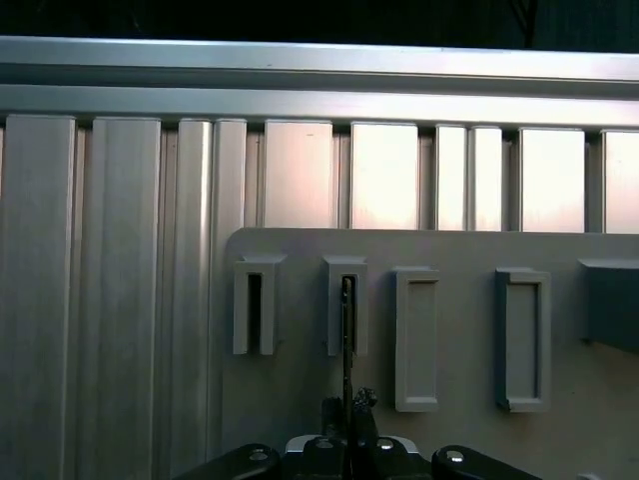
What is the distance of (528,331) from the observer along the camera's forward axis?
0.548 ft

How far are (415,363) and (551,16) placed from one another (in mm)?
1236

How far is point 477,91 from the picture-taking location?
18.6 cm

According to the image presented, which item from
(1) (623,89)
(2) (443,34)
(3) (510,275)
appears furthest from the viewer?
(2) (443,34)

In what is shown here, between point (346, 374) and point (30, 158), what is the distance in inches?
6.72

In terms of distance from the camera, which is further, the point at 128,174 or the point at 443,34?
the point at 443,34

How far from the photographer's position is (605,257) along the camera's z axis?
17.8cm

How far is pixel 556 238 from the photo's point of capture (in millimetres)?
177

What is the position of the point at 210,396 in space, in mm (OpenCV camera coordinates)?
(-49, 68, 178)

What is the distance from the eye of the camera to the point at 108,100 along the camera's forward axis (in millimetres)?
181

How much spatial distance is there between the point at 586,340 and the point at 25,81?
28.4cm

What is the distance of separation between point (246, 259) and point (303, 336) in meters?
0.042

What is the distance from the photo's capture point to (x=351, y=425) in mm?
130

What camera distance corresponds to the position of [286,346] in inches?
6.85

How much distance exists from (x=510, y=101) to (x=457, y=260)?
0.264ft

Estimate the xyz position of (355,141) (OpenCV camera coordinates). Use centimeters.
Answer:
(1.7, -4.8, 18.2)

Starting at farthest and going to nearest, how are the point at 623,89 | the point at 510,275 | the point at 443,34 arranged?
the point at 443,34 → the point at 623,89 → the point at 510,275

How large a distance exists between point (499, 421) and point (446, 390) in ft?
0.092

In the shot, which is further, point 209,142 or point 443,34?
point 443,34

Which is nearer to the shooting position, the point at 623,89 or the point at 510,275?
the point at 510,275

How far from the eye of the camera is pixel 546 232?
0.178m

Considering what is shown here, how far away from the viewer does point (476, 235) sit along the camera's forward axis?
0.577ft

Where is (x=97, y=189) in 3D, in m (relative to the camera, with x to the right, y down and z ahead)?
(-0.101, -0.026, 0.180)
